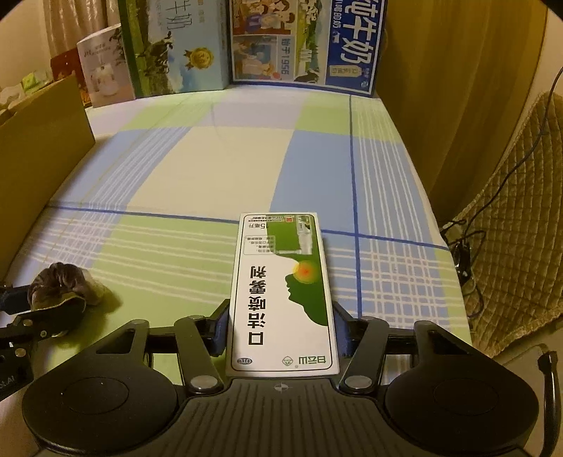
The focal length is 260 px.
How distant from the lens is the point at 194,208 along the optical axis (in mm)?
231

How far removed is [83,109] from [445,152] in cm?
81.2

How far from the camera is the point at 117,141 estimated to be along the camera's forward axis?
1.062ft

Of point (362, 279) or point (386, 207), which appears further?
point (386, 207)

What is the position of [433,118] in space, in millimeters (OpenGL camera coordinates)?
(379, 310, -519)

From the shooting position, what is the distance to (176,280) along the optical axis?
0.605ft

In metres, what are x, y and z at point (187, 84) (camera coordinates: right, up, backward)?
(-0.181, 0.310, -0.422)

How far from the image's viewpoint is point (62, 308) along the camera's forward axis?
12.5 centimetres

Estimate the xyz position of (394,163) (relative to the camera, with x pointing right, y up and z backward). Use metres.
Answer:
(0.135, 0.094, -0.283)

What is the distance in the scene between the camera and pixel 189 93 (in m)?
0.432

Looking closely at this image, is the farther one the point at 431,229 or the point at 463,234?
the point at 463,234

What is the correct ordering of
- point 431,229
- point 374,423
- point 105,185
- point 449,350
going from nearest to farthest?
point 374,423
point 449,350
point 431,229
point 105,185

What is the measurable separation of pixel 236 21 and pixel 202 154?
0.309m

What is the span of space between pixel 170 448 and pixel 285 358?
81 mm

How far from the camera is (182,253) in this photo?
7.86 inches

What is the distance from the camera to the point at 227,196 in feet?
0.791

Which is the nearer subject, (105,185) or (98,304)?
(98,304)

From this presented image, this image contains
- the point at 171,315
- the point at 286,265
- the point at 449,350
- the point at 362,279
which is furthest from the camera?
the point at 362,279

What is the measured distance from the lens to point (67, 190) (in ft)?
0.839

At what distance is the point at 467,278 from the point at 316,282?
0.480m

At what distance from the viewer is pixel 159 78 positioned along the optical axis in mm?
408

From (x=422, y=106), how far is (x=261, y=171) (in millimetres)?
498

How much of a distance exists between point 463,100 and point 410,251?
55.9 centimetres
